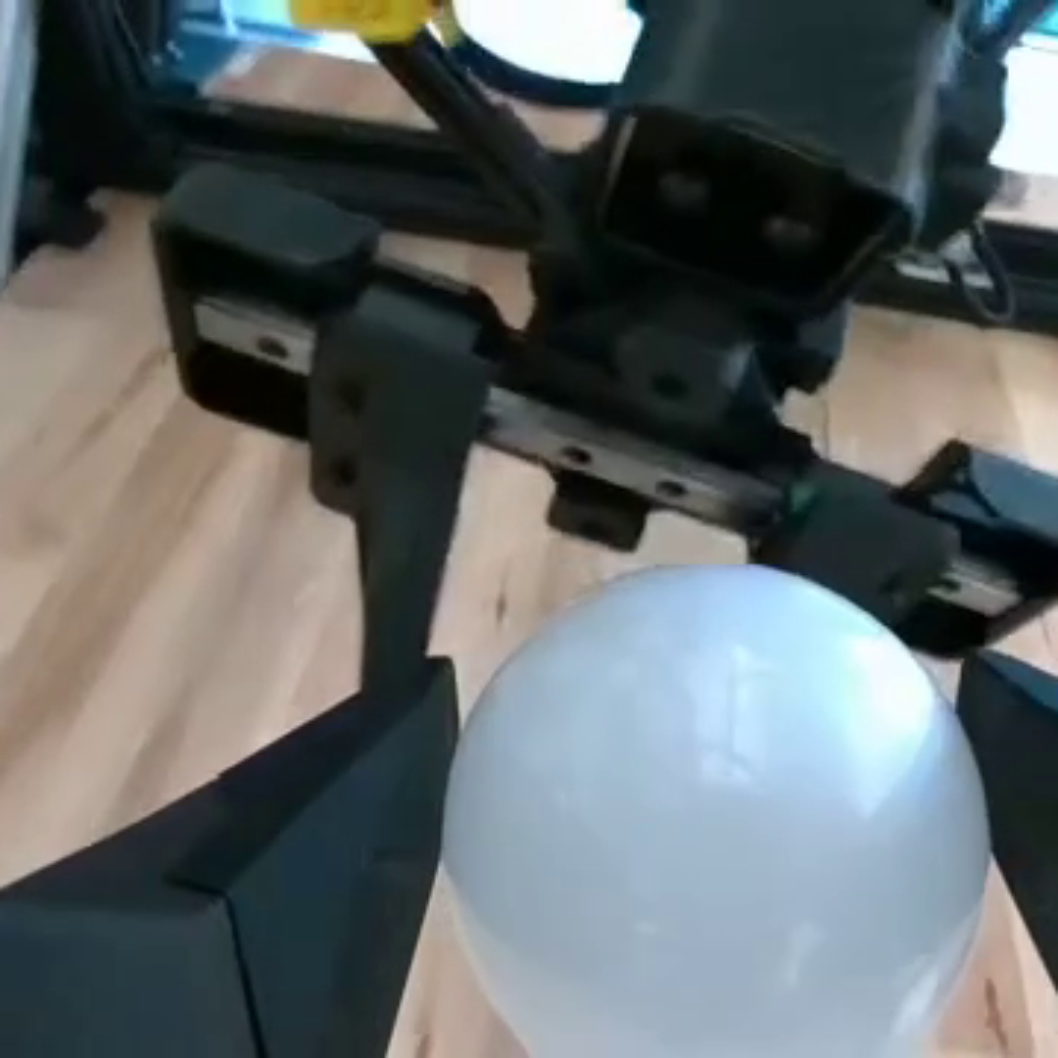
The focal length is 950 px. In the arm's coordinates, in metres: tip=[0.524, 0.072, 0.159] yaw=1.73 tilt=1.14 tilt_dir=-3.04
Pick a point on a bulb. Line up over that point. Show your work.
Bulb: at (715, 809)
Going straight down, the gripper lands at: (718, 691)
Offset right in the picture ≈ -0.003 m
Offset up in the picture ≈ -0.020 m
Picture right, in the arm's axes = (cos(yaw), sin(yaw)) = (cos(1.73), sin(1.73)) = (-0.159, 0.987)
Picture up, in the arm's axes = (-sin(yaw), cos(yaw)) = (-0.987, -0.159)
Move = offset right · picture right + offset up · picture up = -0.003 · (-0.159, 0.987) + (-0.020) · (-0.987, -0.159) = (0.020, 0.000) m
Goal = tip + move = (0.524, 0.072) + (0.020, 0.000) = (0.544, 0.072) m
Distance to move = √(0.020² + 0.000²) = 0.02000 m
Lined up to begin with (within 0.02 m)? 0.02000 ≥ 0.02, so no
